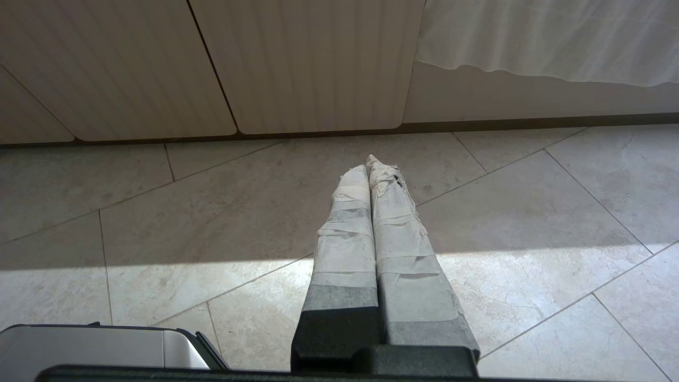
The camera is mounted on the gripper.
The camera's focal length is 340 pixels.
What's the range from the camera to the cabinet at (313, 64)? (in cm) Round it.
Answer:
approximately 72 cm
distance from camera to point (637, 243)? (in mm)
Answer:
approximately 774 mm
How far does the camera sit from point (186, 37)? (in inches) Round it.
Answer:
approximately 26 in
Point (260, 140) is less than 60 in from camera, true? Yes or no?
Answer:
yes
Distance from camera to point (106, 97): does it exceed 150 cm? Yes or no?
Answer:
no
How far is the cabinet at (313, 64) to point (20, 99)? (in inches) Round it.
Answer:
approximately 26 in
